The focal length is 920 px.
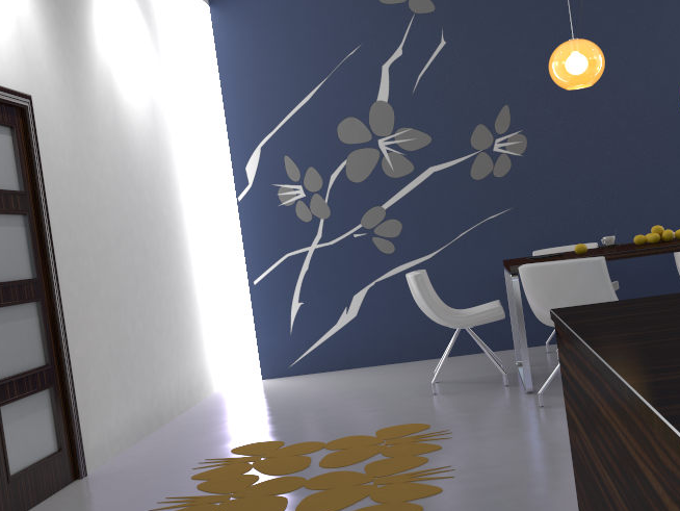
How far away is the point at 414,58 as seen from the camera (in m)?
7.65

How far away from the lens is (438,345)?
7682mm

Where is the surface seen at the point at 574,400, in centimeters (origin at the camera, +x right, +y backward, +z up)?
(42, -162, -26)

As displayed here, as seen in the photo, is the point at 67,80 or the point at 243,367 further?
the point at 243,367

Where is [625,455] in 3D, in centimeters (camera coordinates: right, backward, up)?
(33, -107, -23)

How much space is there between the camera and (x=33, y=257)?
15.8 feet

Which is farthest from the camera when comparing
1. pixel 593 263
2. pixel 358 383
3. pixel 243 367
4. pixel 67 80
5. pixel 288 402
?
pixel 243 367

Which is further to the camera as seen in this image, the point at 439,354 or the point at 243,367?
the point at 243,367

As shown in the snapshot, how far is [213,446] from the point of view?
17.4 ft

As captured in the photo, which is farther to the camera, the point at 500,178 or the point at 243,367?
the point at 243,367

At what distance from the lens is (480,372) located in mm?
6650

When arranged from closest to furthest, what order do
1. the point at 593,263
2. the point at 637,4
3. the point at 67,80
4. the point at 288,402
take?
the point at 593,263
the point at 67,80
the point at 288,402
the point at 637,4

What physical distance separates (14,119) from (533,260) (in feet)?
10.4

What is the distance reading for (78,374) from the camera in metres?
5.09

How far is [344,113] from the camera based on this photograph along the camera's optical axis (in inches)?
305

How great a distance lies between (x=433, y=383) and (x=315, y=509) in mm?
2390

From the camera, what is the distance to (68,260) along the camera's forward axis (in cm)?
516

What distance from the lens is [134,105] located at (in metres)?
6.59

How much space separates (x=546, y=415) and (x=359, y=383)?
2.28 m

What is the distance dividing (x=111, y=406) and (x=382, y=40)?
386 cm

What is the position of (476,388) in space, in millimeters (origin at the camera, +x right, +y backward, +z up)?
(894, -5980, -870)

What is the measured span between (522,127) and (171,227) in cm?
294

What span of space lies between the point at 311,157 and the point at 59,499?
3.98m
